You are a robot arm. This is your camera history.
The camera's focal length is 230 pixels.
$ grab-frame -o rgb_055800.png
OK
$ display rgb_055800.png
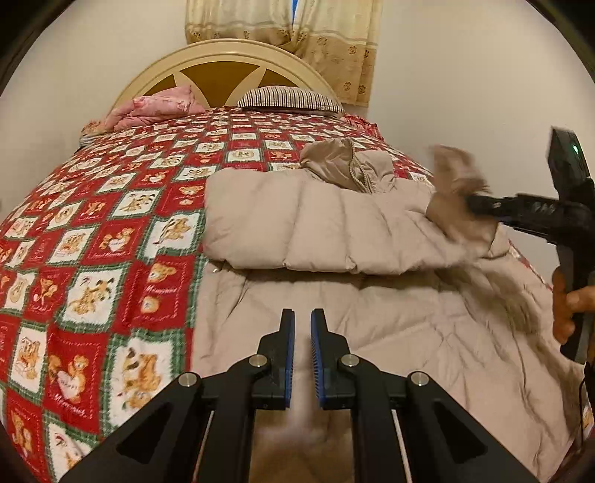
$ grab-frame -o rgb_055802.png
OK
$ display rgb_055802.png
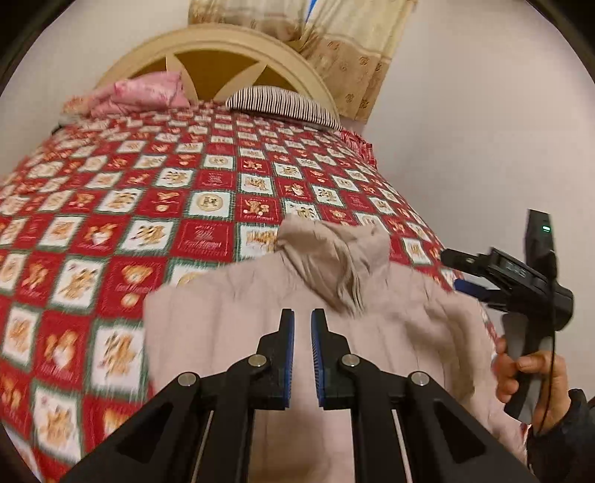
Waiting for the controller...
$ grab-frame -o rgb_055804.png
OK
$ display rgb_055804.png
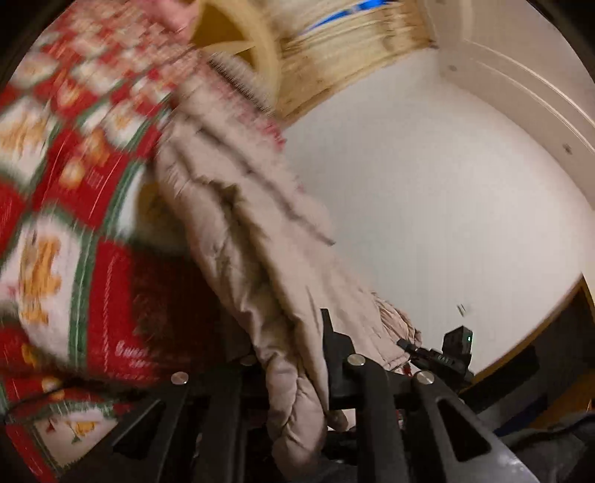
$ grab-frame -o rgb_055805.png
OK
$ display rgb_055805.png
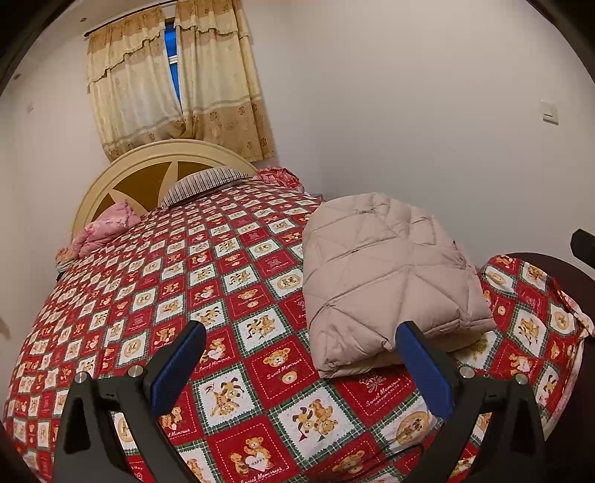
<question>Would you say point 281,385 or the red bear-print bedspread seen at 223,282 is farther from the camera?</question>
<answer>red bear-print bedspread seen at 223,282</answer>
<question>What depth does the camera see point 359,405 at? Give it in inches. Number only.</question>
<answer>9.2</answer>
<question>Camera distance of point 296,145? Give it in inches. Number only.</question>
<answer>79.1</answer>
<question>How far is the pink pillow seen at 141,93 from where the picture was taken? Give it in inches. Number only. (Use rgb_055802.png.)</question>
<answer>29.3</answer>
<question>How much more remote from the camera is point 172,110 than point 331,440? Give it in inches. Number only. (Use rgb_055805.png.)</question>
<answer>45.8</answer>
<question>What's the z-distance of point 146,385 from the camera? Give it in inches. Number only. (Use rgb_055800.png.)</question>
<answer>4.7</answer>
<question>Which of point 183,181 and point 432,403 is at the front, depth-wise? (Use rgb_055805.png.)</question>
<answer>point 432,403</answer>
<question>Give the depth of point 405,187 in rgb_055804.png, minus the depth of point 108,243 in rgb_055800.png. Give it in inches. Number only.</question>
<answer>57.1</answer>
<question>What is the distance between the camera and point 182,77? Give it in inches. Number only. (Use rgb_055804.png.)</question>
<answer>22.3</answer>
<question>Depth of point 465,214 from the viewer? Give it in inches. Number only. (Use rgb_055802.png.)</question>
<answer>47.0</answer>
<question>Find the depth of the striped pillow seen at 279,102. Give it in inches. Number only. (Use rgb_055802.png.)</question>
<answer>41.7</answer>
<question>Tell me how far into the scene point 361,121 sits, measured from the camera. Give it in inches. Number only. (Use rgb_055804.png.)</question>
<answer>77.5</answer>
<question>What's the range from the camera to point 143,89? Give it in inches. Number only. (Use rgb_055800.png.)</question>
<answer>42.4</answer>
